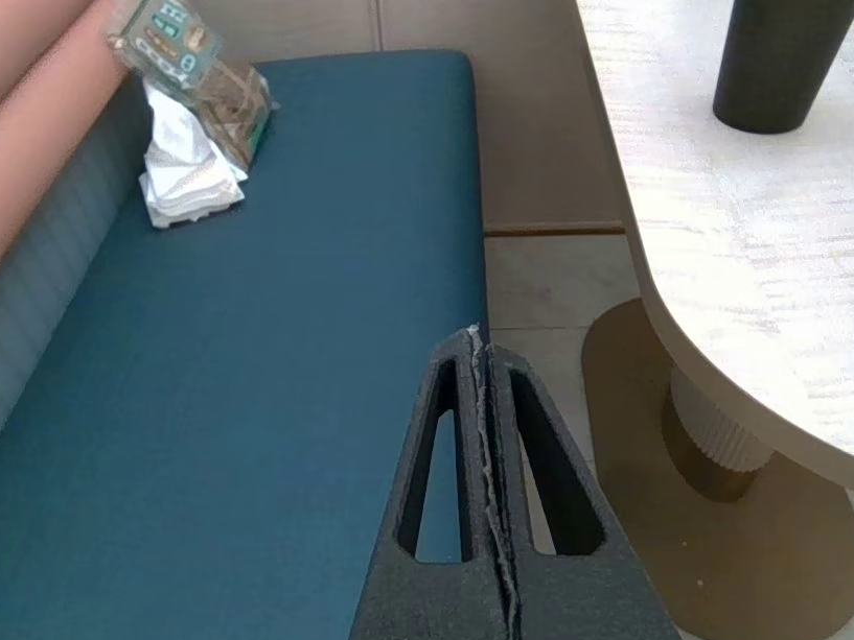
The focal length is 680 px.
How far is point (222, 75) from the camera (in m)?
1.003
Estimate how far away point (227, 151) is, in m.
1.002
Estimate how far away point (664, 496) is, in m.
1.118
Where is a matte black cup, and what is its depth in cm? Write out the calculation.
Location: (784, 34)
Edge pixels: (725, 48), (827, 71)
Size in the image = √((827 - 725)² + (71 - 48)²) = 105 px
Real size ≈ 6.5 cm
Depth = focal length × real size / size in the image = 680 × 6.5 / 105 = 42.1 cm
